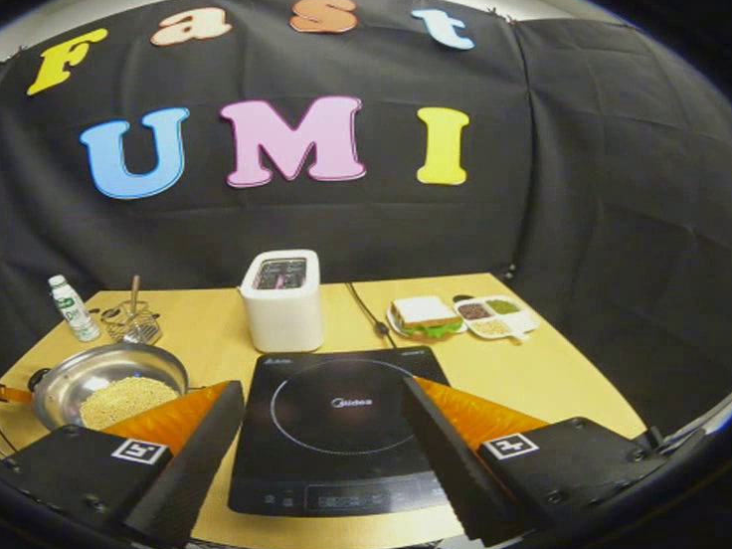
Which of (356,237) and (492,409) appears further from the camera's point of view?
(356,237)

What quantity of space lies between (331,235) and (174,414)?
2.467 ft

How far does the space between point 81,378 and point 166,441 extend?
1.581 feet

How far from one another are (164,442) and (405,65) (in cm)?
92.5

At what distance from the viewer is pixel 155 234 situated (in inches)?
27.25

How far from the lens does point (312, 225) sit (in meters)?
0.79

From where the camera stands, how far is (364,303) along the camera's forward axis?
68.4cm

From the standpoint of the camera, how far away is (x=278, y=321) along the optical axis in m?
0.45

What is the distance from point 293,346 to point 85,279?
907 mm

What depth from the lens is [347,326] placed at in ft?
1.95

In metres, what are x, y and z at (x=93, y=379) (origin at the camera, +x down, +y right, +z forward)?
(0.203, -0.447, 0.308)

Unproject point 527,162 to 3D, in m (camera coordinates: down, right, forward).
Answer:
(-0.433, 0.579, 0.843)

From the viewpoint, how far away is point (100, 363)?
13.10 inches

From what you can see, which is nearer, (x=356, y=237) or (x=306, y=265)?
(x=306, y=265)

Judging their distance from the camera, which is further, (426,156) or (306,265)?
(426,156)

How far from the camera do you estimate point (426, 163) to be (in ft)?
2.54

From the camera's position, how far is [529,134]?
31.09 inches
